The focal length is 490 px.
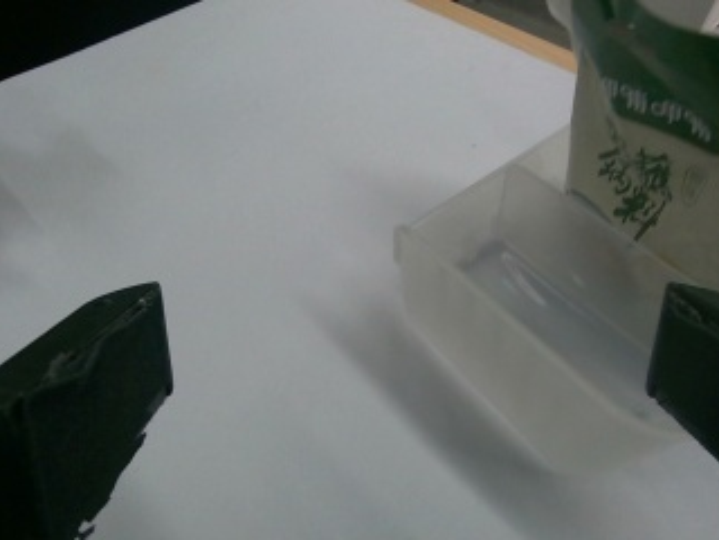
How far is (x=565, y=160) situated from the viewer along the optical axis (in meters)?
0.283

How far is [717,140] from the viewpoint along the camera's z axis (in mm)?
155

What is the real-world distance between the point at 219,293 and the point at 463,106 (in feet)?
0.781

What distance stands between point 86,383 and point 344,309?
21.7 centimetres

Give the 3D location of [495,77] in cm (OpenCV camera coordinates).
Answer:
(11.4, -16.1, 40.6)

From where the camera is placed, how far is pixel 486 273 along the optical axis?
289 mm

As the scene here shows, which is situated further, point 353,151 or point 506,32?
point 506,32

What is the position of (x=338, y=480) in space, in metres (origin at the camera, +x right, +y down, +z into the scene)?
(-0.010, 0.097, 0.225)

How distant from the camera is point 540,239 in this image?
0.877 feet

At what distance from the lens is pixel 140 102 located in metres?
0.409

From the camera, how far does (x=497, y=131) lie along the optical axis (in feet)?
1.199

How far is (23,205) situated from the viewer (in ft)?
1.125

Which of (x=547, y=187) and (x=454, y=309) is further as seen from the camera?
(x=547, y=187)

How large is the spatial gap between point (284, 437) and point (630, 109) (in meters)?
0.207

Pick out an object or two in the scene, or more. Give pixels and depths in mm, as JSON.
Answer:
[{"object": "carton", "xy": [677, 169], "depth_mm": 182}, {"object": "box", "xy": [517, 361], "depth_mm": 182}]

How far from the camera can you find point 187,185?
13.69 inches

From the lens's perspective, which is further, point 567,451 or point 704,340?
point 567,451

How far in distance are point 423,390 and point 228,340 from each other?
0.111 m
